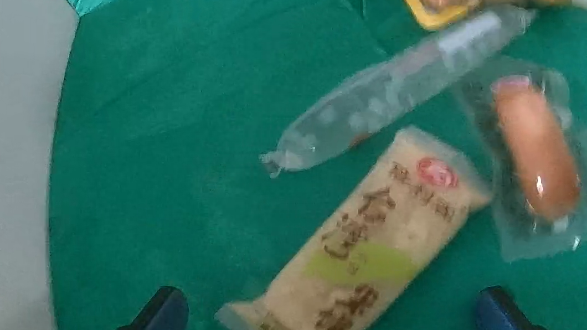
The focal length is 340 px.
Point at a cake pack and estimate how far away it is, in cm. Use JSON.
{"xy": [352, 248], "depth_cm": 10.9}
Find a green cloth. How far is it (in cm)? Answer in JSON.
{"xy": [191, 77], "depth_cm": 16.5}
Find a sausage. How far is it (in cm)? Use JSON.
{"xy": [537, 149], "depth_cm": 10.6}
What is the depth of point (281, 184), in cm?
13.4
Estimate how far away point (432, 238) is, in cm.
10.9
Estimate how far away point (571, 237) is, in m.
0.108
